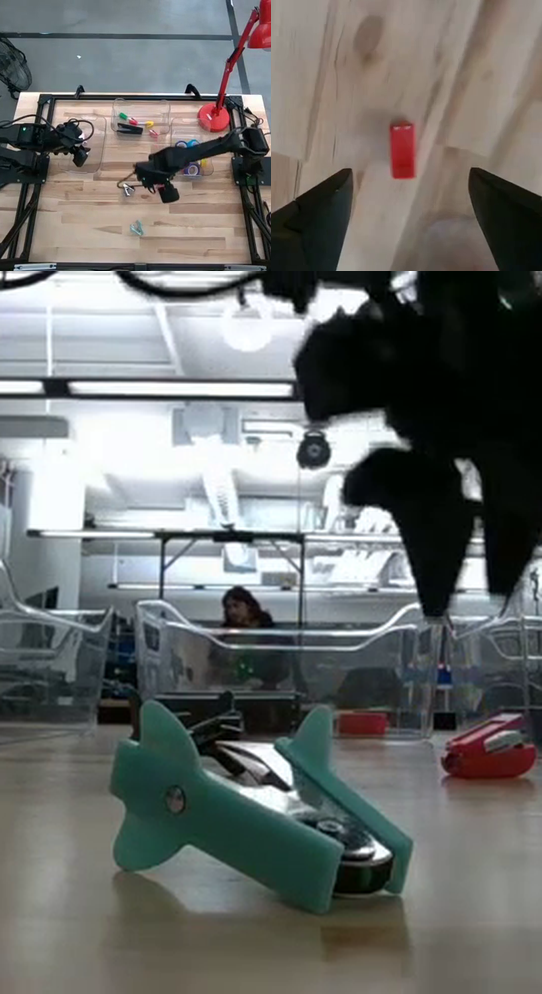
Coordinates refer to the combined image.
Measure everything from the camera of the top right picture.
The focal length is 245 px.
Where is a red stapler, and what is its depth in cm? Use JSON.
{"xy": [402, 150], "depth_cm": 16.5}
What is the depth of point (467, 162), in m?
0.18
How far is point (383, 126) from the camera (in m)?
0.18
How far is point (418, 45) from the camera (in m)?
0.16
